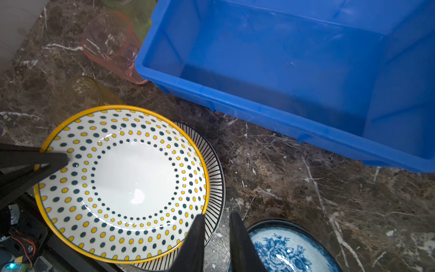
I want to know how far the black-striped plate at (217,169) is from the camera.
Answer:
22.0 cm
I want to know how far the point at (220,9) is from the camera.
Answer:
31.6 cm
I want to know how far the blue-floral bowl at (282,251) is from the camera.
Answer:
19.2 cm
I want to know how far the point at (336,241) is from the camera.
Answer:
22.5 cm
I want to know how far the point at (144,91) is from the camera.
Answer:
31.5 cm
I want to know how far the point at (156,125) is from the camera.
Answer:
19.2 cm
